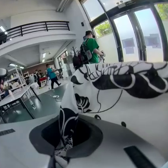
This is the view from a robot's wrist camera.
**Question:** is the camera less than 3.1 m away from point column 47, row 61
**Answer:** No.

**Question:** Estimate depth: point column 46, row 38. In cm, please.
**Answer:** Estimated at 191.5 cm.

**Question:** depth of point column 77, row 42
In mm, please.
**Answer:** 2922 mm or so.

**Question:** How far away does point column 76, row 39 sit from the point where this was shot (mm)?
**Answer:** I'd say 2853 mm.

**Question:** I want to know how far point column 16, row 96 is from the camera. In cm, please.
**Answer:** I'd say 55.1 cm.

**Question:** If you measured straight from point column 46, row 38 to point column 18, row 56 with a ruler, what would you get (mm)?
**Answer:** Looks like 2662 mm.

